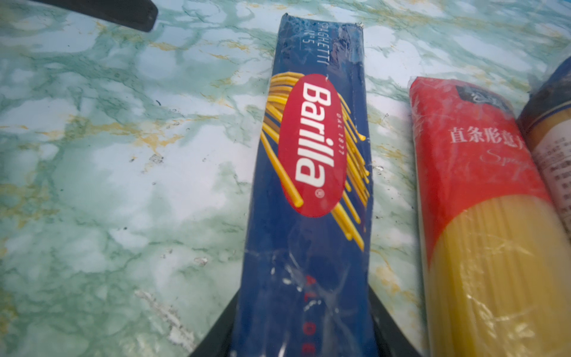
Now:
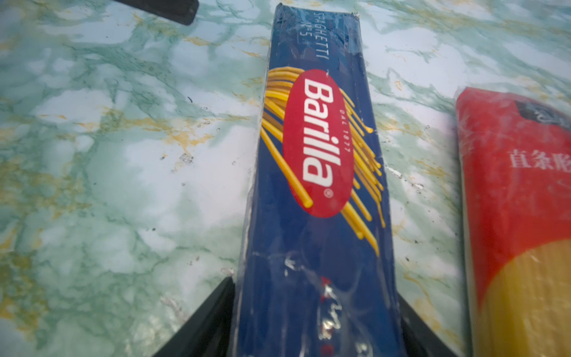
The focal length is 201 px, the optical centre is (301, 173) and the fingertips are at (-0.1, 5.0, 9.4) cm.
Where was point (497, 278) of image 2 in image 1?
[440, 237]
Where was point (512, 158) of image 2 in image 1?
[452, 135]
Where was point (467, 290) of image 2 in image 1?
[420, 254]
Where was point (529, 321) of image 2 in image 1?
[464, 270]
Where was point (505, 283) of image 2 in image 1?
[446, 241]
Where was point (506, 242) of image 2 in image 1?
[447, 206]
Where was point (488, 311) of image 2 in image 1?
[435, 268]
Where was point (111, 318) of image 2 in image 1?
[84, 315]
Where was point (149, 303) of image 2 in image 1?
[123, 298]
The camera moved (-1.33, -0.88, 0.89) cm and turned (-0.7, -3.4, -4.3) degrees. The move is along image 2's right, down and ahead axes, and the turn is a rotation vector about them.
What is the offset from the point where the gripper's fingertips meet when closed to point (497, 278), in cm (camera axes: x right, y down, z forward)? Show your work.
Same point in image 1: (440, 237)
Lens distortion: small
With the camera's turn undone = (440, 237) rotated by (0.7, 3.4, 4.3) degrees = (452, 248)
Disparity in x = 452 - 497 = -45 px
Pixels from centre = 452 - 301 = 151 px
Depth = (focal length · move right - pixels from centre · move ahead) / disparity = (201 · (-1.33) - 151 · 0.89) / (-45) = (-267.33 - 134.39) / (-45) = -401.72 / (-45) = 8.9 cm
Right of the camera ≈ 8.7 cm
Down from the camera ≈ 4.4 cm
From the fingertips = (right, down, depth) - fingertips = (8.7, 4.4, 8.9) - (-0.1, 5.0, 9.4) = (8.8, -0.6, -0.5) cm
If I closed now, would that point be between the fingertips? no
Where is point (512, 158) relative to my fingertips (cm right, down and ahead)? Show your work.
Same point in image 1: (452, 135)
Lens distortion: small
With the camera's turn undone = (452, 135) rotated by (0.7, 3.4, 4.3) degrees = (475, 143)
Disparity in x = 475 - 512 = -37 px
Pixels from centre = 475 - 301 = 174 px
Depth = (focal length · move right - pixels from centre · move ahead) / disparity = (201 · (-1.33) - 174 · 0.89) / (-37) = (-267.33 - 154.86) / (-37) = -422.19 / (-37) = 11.4 cm
Right of the camera = (x - centre x) · depth / focal length = (512 - 301) · 11.4 / 201 = 12.0 cm
Down from the camera = (y - centre y) · depth / focal length = (158 - 173) · 11.4 / 201 = -0.9 cm
From the fingertips = (right, down, depth) - fingertips = (12.0, -0.9, 11.4) - (-0.1, 5.0, 9.4) = (12.1, -5.9, 2.0) cm
If I closed now, would that point be between the fingertips? no
